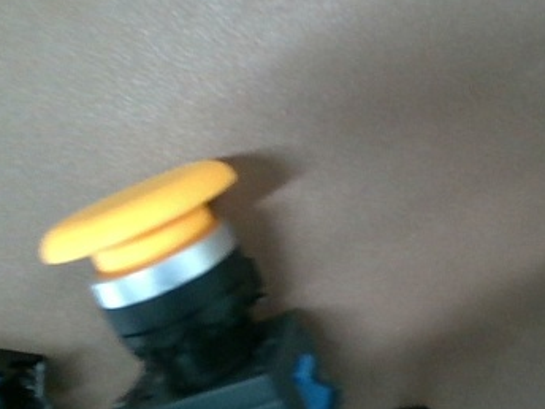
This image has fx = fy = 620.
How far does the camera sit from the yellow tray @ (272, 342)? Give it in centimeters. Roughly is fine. Yellow tray not found
Please tell me whether the button @ (170, 275) or the spot at pixel (43, 70) is farther from the camera. spot at pixel (43, 70)
